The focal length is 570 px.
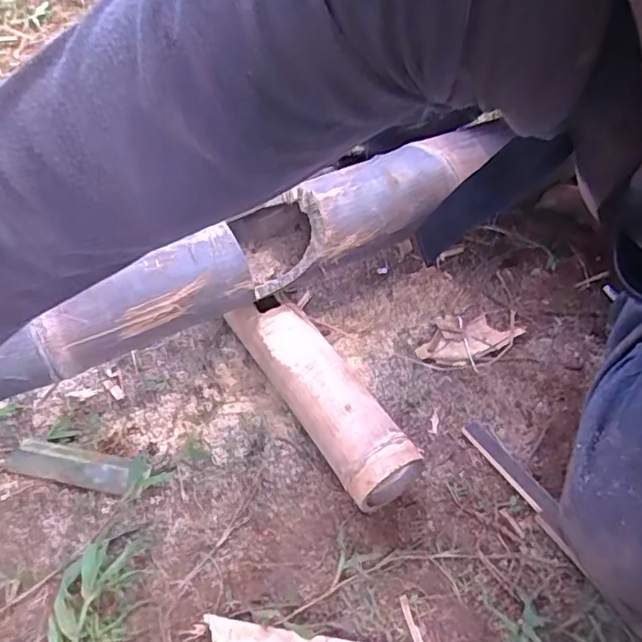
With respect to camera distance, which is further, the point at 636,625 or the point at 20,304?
the point at 636,625

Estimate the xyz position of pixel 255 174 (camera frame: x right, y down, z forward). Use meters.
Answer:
(-0.027, -0.061, 0.238)

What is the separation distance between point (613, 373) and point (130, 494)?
0.45 m

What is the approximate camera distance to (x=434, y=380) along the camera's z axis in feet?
2.01

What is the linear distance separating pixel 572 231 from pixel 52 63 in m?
0.67

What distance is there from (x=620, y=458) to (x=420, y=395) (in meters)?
0.21

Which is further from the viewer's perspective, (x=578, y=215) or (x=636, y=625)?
(x=578, y=215)

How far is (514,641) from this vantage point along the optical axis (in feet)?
1.43

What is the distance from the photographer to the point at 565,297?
67.8 cm

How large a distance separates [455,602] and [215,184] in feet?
1.30

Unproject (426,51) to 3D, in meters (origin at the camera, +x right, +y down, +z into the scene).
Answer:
(0.035, -0.090, 0.191)

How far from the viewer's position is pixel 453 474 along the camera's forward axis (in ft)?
1.78

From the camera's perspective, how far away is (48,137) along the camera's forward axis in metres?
0.22

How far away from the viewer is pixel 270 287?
0.56 m

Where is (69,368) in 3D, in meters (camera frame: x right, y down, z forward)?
(-0.212, 0.040, 0.484)

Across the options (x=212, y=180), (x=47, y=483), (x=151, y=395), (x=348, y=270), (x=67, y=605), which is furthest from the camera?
(x=348, y=270)

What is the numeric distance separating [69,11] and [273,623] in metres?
1.26

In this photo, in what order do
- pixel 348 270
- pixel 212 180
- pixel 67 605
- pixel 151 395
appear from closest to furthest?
pixel 212 180, pixel 67 605, pixel 151 395, pixel 348 270

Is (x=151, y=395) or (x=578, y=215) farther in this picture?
(x=578, y=215)

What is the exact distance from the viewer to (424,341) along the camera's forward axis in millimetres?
642

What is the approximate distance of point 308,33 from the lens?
192 millimetres

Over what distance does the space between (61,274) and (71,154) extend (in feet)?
0.20

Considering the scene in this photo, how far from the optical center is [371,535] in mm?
506
